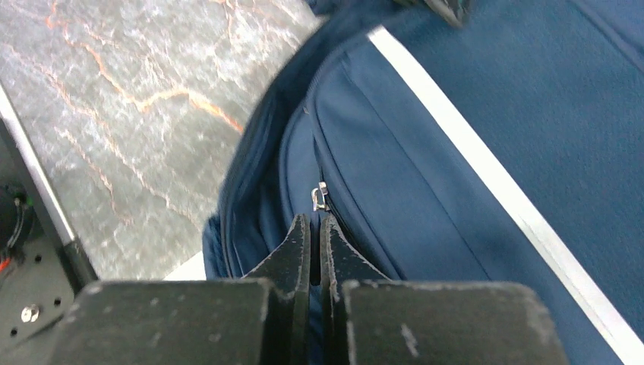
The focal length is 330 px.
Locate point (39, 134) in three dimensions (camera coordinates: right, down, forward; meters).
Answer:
(-0.255, -0.044, 0.295)

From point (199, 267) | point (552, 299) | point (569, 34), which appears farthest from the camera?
point (199, 267)

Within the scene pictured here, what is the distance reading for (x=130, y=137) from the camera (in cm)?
28.4

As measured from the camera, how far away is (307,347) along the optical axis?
0.201 ft

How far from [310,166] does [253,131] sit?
1.67 inches

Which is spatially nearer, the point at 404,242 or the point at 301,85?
the point at 404,242

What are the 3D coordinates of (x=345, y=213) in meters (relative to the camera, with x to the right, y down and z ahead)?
(0.012, 0.014, 0.156)

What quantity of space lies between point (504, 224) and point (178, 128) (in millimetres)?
253

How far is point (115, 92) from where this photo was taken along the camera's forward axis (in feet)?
0.965

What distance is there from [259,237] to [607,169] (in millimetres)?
170

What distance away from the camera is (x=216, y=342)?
30 millimetres

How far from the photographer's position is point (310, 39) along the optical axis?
20.8cm

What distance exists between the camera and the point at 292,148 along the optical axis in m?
0.184

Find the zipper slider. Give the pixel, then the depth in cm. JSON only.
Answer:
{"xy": [320, 196], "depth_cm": 16.4}

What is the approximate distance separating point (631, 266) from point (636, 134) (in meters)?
0.060

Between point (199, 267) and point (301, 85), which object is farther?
point (199, 267)

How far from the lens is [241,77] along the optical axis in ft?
0.925

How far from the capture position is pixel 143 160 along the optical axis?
0.913 ft
